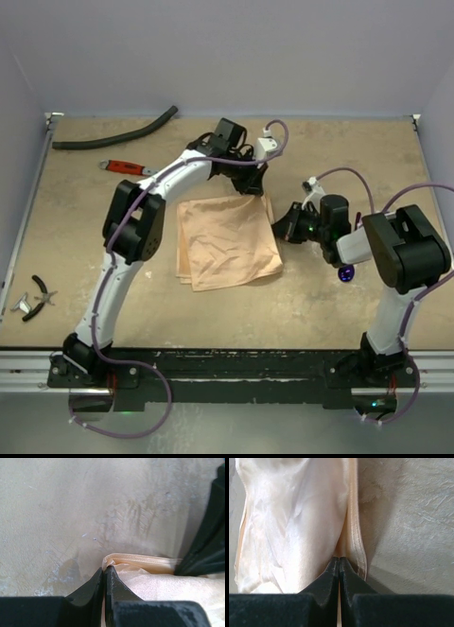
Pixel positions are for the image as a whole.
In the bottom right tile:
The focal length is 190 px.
How far do you reckon the surface at [262, 508] is from the napkin at [292, 512]?
Answer: 7.3 cm.
For this image, determine the depth of the surface at [240, 524].
Answer: 31.5 cm.
Which of the two, the napkin at [292, 512] or the surface at [421, 524], is further from the camera?
Answer: The napkin at [292, 512].
Is the surface at [325, 554] further away from the camera than the surface at [262, 508]? True or false?
Answer: False.
Please give distance of the surface at [398, 463] from the surface at [240, 524].
Answer: 28.3 cm.
Give the depth of the surface at [251, 539] relative to the camera.
Answer: 26.8 cm.
